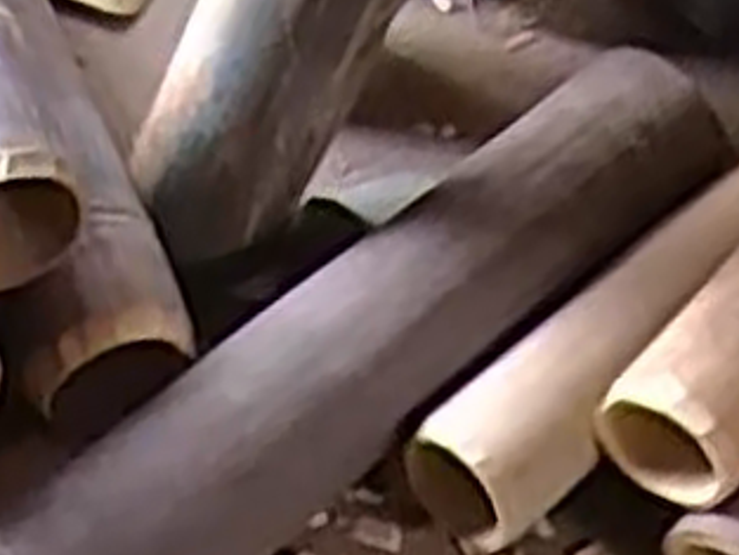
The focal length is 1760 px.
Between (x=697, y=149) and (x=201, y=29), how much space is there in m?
0.215

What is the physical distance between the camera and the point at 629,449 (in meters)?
0.652

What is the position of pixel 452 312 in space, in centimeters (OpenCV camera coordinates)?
(3.1, 1.3, 66.9)

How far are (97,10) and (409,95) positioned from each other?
0.506 ft

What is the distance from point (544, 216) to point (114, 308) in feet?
0.569

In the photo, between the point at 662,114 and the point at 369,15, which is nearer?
the point at 369,15

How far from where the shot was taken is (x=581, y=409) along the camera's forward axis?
2.144 ft

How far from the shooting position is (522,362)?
664 mm

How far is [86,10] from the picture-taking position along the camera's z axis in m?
0.831

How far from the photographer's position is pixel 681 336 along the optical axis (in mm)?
646

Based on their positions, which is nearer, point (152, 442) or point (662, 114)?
point (152, 442)

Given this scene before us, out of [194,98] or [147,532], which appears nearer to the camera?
[147,532]

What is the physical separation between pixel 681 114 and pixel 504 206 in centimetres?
9.3

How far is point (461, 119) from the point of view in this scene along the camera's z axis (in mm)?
835

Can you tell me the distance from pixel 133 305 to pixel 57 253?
0.034m

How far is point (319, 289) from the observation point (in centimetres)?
67.5

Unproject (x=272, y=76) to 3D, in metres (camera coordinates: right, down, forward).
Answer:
(-0.036, -0.075, 0.657)

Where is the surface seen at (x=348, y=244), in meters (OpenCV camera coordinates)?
(-0.009, -0.013, 0.703)

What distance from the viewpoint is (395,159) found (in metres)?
0.792

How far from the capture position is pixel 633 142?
0.721 metres

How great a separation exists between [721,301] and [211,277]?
208 millimetres
